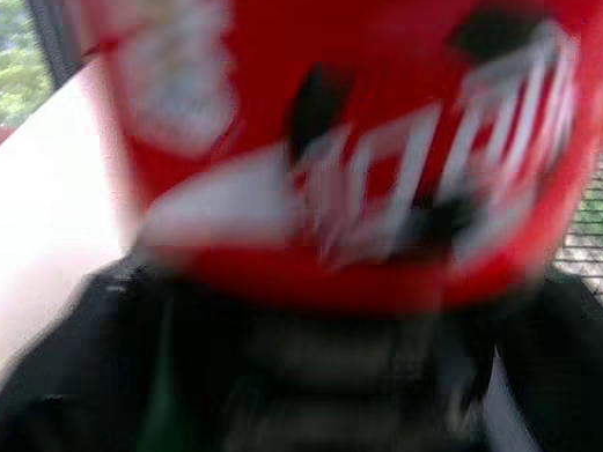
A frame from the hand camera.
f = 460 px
| the point at <154, 365> / the point at <141, 265> distance (millimetres) | 17 |
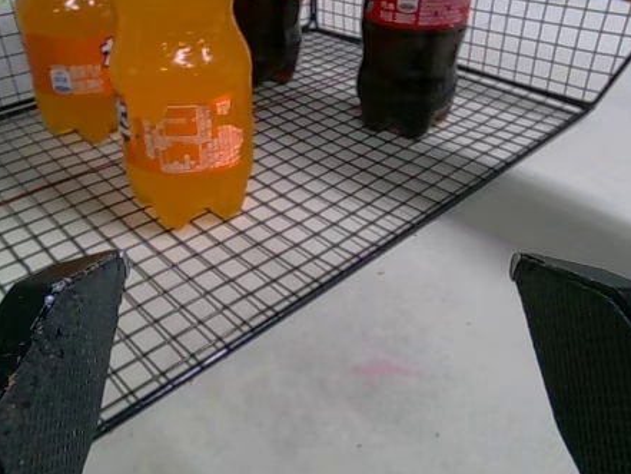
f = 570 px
| the point at <319, 72> / the point at <422, 318> distance (millimetres) | 267 |
